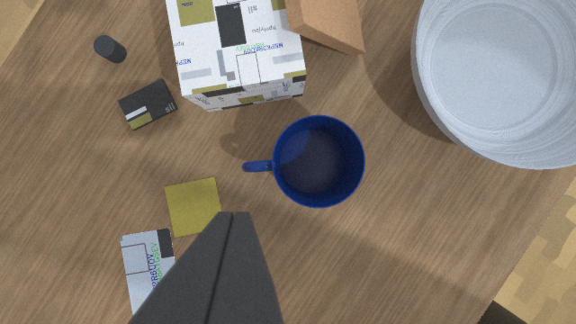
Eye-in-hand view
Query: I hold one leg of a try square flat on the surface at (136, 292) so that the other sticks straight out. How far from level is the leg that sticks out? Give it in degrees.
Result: 90
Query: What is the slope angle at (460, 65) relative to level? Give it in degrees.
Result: 0
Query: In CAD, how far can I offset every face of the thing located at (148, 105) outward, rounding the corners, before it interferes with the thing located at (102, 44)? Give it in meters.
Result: 0.04
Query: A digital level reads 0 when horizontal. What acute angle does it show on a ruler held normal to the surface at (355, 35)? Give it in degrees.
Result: 34
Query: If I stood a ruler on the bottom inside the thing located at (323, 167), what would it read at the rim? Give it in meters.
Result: 0.08
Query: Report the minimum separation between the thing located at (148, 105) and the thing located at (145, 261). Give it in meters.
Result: 0.11
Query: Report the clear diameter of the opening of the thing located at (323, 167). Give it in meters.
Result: 0.07
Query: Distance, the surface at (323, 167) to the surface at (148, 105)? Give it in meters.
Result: 0.19
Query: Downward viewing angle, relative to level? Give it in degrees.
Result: 90
